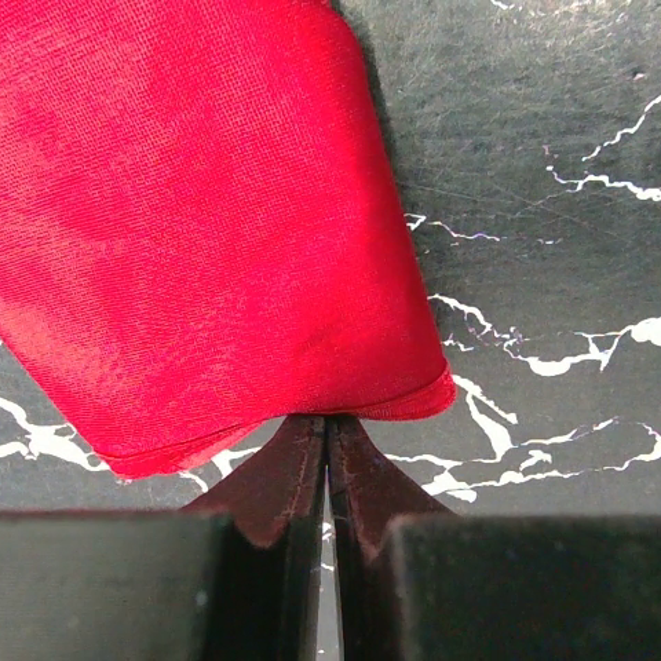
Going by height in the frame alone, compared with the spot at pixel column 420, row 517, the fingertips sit higher.
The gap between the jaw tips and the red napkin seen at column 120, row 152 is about 0.08 meters.
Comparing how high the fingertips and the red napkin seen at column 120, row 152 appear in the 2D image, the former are lower.
